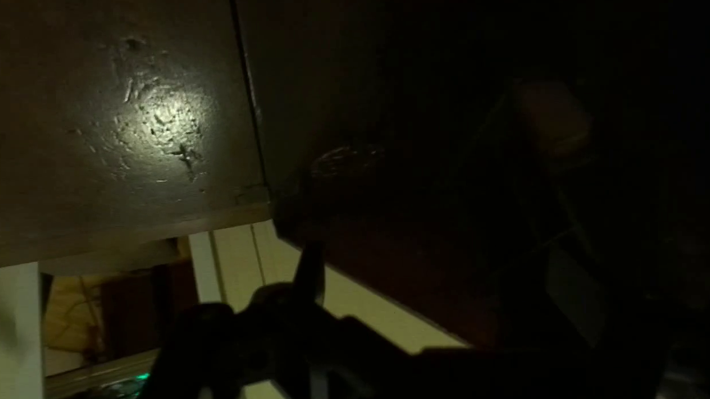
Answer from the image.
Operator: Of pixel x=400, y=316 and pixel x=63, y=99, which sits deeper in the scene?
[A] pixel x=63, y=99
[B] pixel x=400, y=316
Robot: [B]
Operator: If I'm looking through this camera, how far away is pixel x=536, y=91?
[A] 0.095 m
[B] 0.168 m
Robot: [B]
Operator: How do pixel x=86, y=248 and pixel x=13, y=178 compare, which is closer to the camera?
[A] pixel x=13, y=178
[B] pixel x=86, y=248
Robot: [A]
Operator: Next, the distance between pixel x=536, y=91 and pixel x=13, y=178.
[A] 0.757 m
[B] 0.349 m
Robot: [B]
